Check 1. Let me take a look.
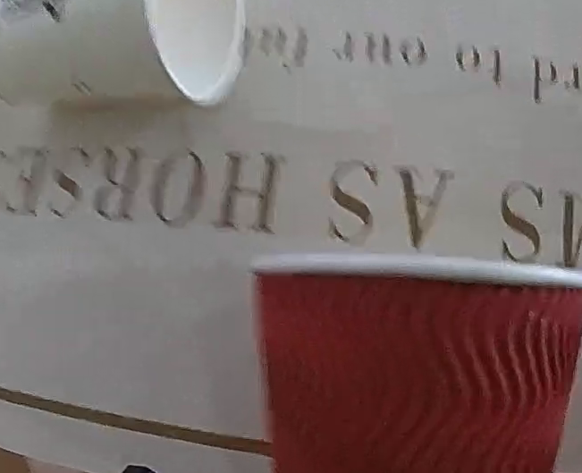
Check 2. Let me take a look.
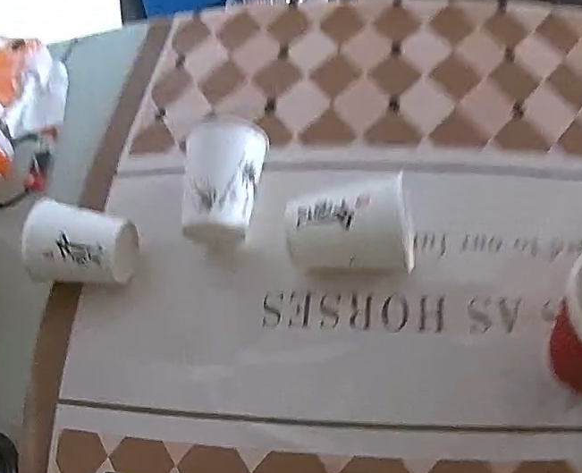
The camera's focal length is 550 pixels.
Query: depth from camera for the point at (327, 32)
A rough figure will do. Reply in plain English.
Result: The depth is 23 in.
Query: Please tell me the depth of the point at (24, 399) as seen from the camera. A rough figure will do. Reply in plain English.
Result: 17 in, roughly.
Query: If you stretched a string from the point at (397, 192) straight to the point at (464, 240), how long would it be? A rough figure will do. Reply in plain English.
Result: About 4 in, straight-line.
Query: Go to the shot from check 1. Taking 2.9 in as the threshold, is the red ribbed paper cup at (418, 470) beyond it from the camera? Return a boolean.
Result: True
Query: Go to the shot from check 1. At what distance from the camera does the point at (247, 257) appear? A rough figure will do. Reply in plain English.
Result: Looks like 8 in.
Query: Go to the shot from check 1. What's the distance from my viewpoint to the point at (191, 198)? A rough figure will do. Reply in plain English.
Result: Roughly 8 in.
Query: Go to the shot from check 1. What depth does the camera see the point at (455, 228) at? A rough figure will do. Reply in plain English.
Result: 7 in, roughly.
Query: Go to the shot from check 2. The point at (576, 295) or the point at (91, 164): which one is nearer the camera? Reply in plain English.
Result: The nearer one is the point at (576, 295).
